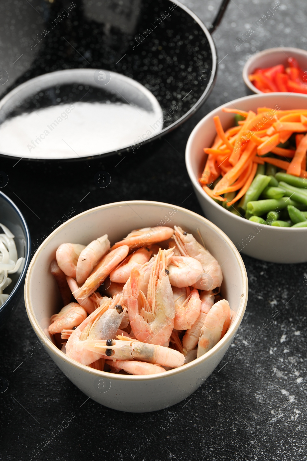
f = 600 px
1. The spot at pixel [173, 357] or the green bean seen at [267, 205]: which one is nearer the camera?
Closer: the spot at pixel [173, 357]
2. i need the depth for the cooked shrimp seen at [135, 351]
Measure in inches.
Its depth is about 13.9 inches.
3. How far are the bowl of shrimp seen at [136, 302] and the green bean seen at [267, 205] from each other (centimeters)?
Close to 13.7 centimeters.
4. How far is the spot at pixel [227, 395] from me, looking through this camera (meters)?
Close to 0.405 meters.
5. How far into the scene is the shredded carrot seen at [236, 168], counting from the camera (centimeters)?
It's roughly 46.0 centimeters from the lens.
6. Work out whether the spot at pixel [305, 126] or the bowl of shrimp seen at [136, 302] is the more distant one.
The spot at pixel [305, 126] is the farther one.
